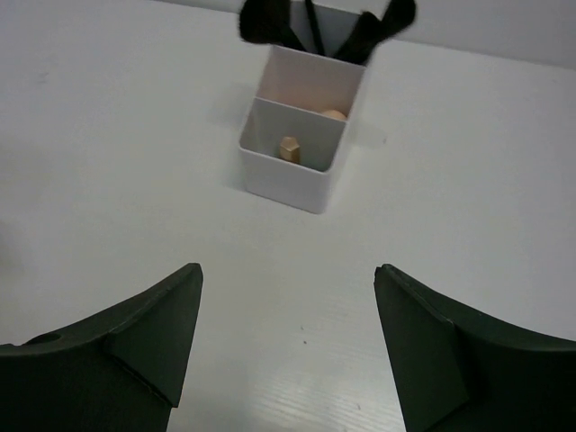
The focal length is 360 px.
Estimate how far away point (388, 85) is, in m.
0.469
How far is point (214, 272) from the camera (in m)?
0.333
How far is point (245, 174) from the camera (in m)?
0.354
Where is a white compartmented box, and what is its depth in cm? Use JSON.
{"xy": [302, 85], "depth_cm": 36.3}
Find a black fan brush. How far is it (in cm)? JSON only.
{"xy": [265, 18], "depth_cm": 31.5}
